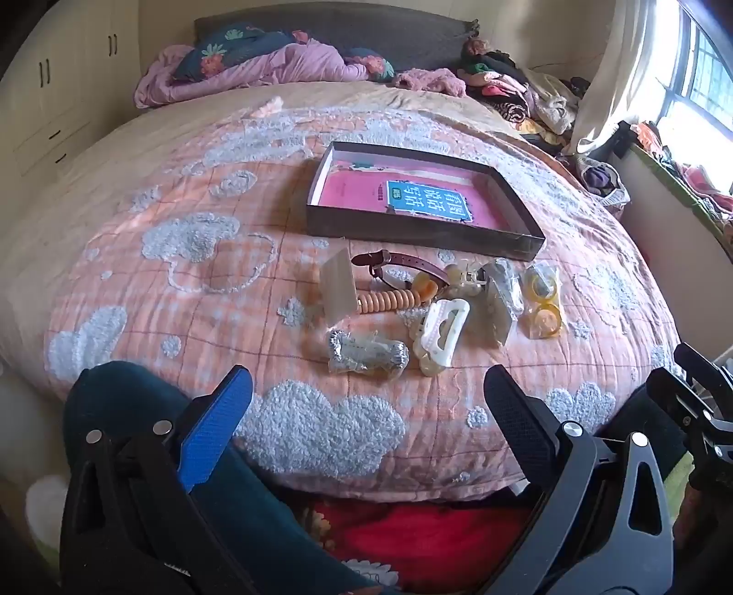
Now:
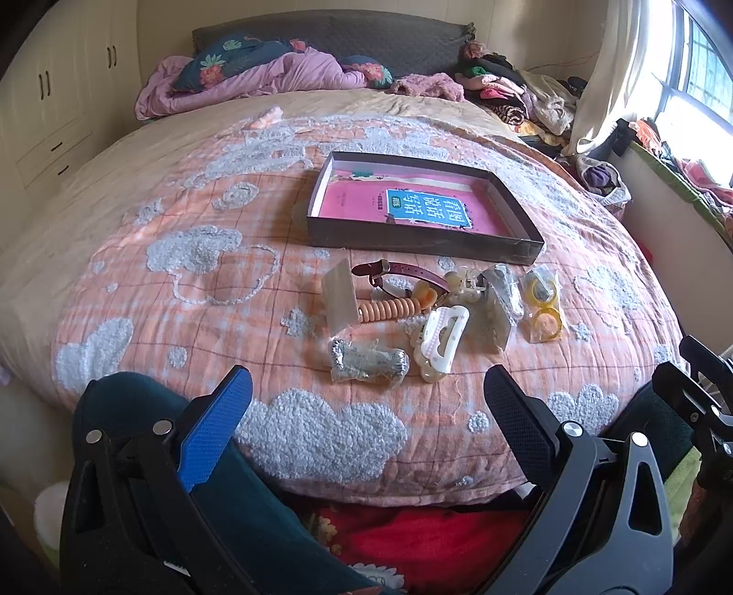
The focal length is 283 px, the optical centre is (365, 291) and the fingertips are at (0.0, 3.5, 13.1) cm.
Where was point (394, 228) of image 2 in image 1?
[394, 219]
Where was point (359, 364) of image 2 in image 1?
[357, 356]
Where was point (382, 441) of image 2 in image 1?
[379, 435]
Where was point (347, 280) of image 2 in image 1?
[347, 270]
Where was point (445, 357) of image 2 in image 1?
[445, 350]
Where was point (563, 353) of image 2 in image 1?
[562, 350]
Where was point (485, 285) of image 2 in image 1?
[486, 279]
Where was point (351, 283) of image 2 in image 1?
[350, 273]
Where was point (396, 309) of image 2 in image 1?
[395, 300]
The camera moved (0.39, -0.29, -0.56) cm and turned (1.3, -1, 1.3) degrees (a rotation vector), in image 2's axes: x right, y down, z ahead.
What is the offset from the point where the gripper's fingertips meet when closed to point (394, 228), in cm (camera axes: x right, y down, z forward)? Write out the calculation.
In image 1: (394, 219)
Lens distortion: small
Without the rotation = (394, 219) rotated by (-1.3, 1, -1.3) degrees = (397, 225)
Disparity in x = 397 - 394 = 3 px, too small to triangulate
Depth ≈ 30.5 cm
Right of the camera ≈ 3.1 cm
Down from the camera ≈ -7.0 cm
Offset = (right, down, depth) - fingertips = (3.1, -7.0, 30.5) - (0.0, 3.5, 13.1) = (3.1, -10.5, 17.4) cm
Would the fingertips close on that exact spot? no
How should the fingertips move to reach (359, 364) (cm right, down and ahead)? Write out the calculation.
In image 1: (357, 356)
Lens distortion: small
Without the rotation = (357, 356) rotated by (-1.3, 1, -1.3) degrees = (363, 363)
Disparity in x = 363 - 359 = 4 px, too small to triangulate
Depth ≈ 22.5 cm
Right of the camera ≈ -0.6 cm
Down from the camera ≈ 5.9 cm
Offset = (right, down, depth) - fingertips = (-0.6, 5.9, 22.5) - (0.0, 3.5, 13.1) = (-0.6, 2.4, 9.4) cm
Would the fingertips close on that exact spot? no
